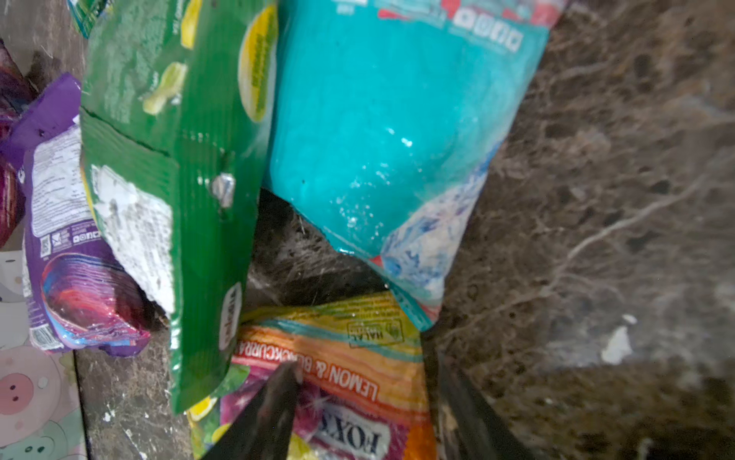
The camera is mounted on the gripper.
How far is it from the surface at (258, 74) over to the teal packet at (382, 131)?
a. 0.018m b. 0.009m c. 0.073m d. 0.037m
d. 0.037m
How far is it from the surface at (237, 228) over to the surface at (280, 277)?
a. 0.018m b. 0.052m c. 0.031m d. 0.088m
b. 0.052m
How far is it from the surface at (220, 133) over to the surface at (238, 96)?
0.010m
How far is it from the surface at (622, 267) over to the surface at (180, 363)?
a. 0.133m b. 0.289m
a. 0.133m
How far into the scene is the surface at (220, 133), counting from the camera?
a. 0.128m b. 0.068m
b. 0.068m
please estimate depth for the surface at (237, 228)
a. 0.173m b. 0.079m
b. 0.079m
